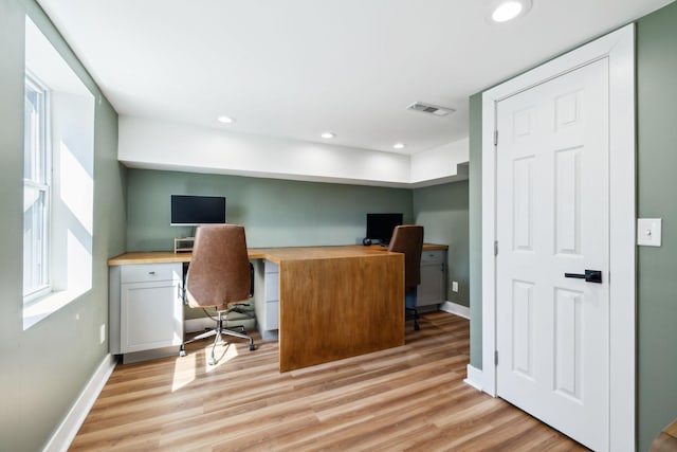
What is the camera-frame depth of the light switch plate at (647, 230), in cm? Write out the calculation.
Edges: (649, 218), (649, 246)
Actual span parallel to the image plane: about 13.4 cm
Span in the image = 246 - 218 = 28 px
Focal length: about 290 px
Distance from the camera = focal length * actual span / span in the image = 290 * 13.4 / 28 = 138.8 cm
